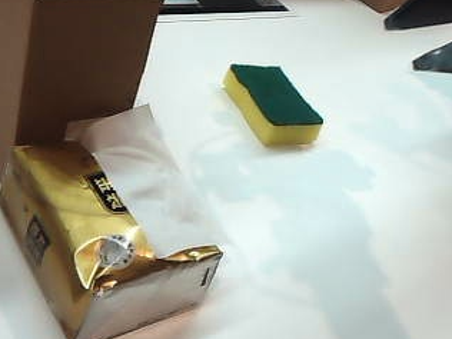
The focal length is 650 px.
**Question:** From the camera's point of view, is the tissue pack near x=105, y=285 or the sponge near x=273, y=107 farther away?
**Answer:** That's the sponge.

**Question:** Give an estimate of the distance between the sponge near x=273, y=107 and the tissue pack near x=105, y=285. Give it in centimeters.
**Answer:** My estimate is 32.4 cm.

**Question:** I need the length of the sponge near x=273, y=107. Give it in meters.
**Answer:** My estimate is 0.115 m.

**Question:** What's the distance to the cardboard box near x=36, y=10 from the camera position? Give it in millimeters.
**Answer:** Maybe 400 mm.

